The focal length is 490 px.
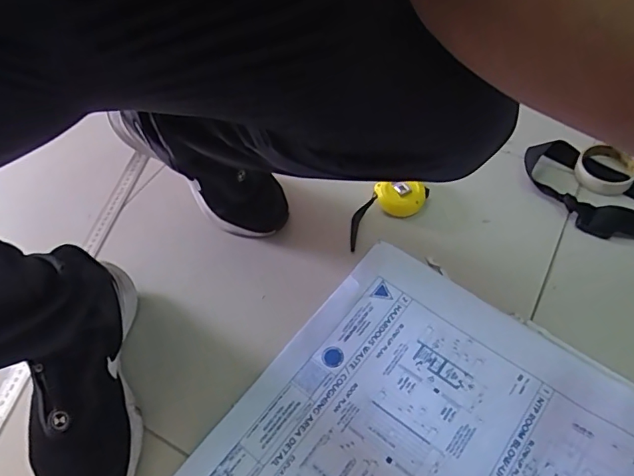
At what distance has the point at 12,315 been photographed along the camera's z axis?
0.41 metres

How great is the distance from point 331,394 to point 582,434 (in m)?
0.28

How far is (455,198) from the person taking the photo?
2.398 feet

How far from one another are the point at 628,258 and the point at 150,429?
644mm

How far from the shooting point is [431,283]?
2.097 ft

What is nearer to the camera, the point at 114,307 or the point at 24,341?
the point at 24,341

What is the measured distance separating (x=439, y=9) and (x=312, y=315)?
1.401 ft

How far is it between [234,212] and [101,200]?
0.23m

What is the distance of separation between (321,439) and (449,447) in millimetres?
139

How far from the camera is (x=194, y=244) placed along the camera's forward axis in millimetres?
710

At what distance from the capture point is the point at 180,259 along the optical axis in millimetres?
701

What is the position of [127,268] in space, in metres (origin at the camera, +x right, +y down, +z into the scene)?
(-0.259, 0.043, 0.696)

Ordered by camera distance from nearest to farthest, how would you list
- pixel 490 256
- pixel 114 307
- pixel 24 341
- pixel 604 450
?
pixel 24 341 < pixel 604 450 < pixel 114 307 < pixel 490 256

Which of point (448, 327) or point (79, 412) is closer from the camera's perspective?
point (79, 412)

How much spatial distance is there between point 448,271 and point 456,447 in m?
0.22

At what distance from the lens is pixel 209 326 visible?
643mm

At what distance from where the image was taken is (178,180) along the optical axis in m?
0.76

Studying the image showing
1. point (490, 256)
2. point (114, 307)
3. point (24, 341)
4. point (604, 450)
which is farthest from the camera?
point (490, 256)

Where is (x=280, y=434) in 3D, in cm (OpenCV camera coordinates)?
(-3.9, 21.7, 54.8)

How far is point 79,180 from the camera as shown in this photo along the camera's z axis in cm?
77.8

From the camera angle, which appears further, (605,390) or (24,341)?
(605,390)

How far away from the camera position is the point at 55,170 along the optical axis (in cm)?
76.7

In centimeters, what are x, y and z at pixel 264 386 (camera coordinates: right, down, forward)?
(-6.1, 17.3, 58.0)
